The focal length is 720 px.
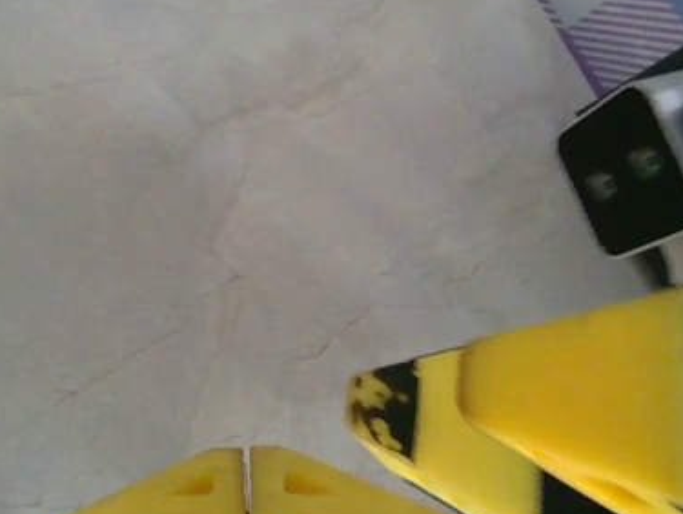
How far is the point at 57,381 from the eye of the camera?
0.816ft

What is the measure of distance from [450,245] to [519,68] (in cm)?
24.0

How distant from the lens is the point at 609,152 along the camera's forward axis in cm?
20.9

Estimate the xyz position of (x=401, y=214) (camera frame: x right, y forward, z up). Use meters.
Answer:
(0.034, 0.421, 0.025)

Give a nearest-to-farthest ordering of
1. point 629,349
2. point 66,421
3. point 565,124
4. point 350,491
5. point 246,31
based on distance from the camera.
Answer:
point 350,491 → point 629,349 → point 66,421 → point 246,31 → point 565,124

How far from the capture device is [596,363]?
0.401ft

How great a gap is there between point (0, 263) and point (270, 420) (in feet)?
0.416

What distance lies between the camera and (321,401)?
32.5 cm

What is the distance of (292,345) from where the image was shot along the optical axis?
0.328 metres

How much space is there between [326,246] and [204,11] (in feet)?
0.483

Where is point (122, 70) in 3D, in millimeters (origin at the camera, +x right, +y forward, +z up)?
(-104, 327, 89)

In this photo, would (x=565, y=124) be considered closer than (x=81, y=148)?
No

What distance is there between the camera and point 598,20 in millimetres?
736

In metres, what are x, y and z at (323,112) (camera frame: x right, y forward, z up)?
(-0.011, 0.414, 0.084)

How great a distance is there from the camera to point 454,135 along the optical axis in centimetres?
49.4

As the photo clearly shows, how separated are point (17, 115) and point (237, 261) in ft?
0.379

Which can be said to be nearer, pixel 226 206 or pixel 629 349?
pixel 629 349

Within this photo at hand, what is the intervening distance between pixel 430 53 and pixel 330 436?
0.310 metres

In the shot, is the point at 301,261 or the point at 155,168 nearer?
the point at 155,168

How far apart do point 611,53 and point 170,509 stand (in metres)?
0.755

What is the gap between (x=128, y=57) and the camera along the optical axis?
333mm

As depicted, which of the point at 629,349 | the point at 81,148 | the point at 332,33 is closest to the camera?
the point at 629,349

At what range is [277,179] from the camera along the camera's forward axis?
366mm
